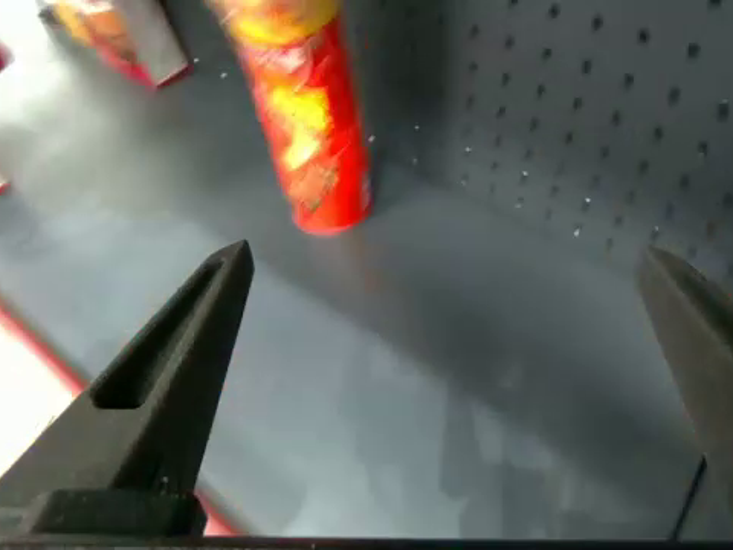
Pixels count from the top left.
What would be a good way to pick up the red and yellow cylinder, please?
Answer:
Grip it gently around its sides.
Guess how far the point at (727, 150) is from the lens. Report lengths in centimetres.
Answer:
27.8
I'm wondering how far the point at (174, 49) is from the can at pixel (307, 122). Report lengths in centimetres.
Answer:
31.5
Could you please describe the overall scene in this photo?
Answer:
Two dark gripper fingers reach in over a grey shelf-like surface, with a panel full of small holes behind it. A red and yellow cylindrical container stands near the back, and another colourful item is partly visible at the upper left. The image is somewhat blurry, and bright light falls on the left side.
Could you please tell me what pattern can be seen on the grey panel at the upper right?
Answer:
It has rows of small, regularly spaced holes.
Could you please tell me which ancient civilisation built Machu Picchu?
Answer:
The Inca
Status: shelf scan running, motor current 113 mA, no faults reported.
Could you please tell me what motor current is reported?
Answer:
The reported motor current is 113 mA.
